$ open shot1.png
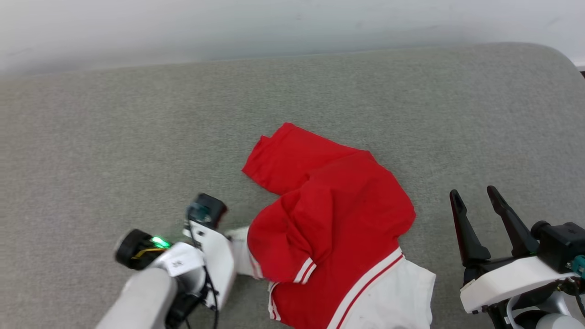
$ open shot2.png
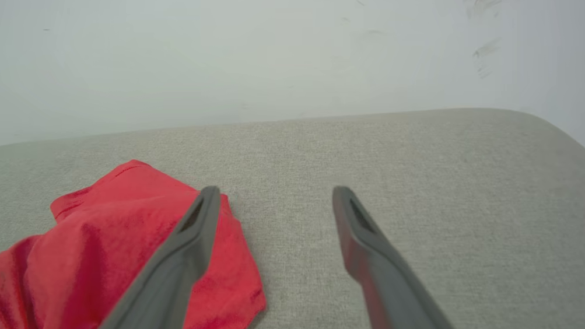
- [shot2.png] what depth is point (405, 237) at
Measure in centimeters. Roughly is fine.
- 24 centimeters
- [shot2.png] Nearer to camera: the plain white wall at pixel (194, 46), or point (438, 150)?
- Point (438, 150)
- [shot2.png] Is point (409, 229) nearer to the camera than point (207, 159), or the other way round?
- Point (409, 229)
